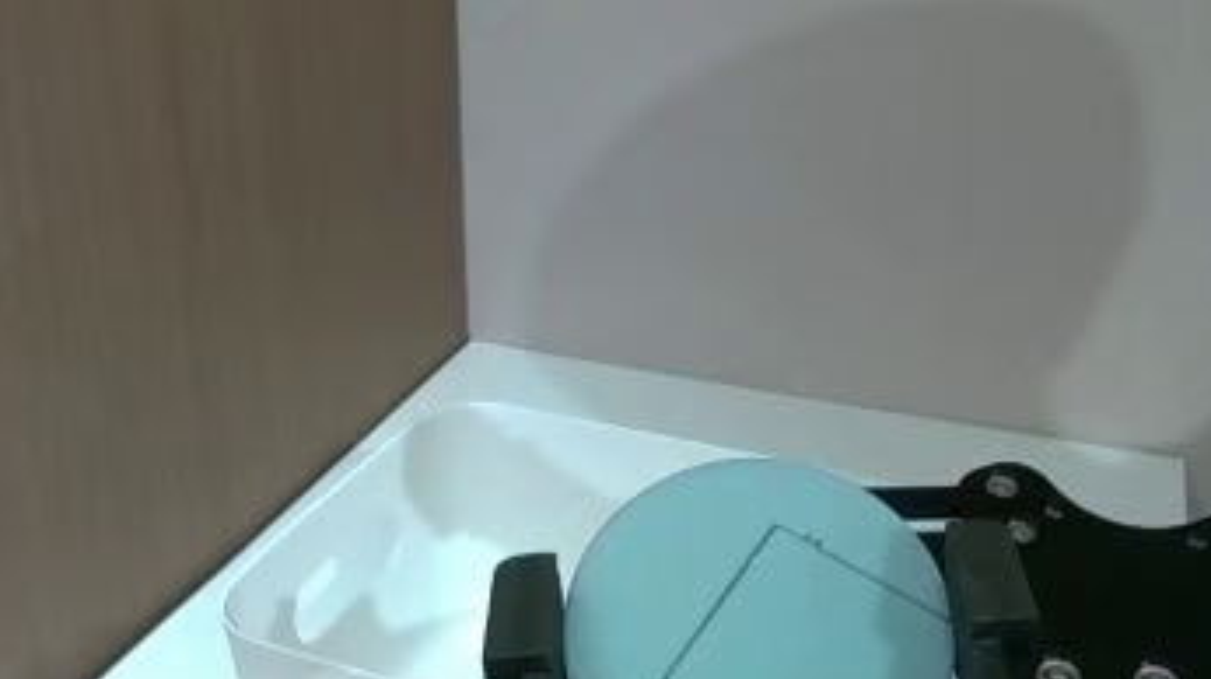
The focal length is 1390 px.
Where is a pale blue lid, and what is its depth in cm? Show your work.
Location: (757, 614)
Opposite edges: (568, 668), (950, 668)
Span in pixels = 950 - 568 = 382 px
Real span ≈ 4.7 cm
Depth = focal length × real span / span in pixels = 1390 × 4.7 / 382 = 17.1 cm
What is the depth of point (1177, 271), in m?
0.815
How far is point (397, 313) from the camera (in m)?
0.898
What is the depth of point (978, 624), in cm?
16.6
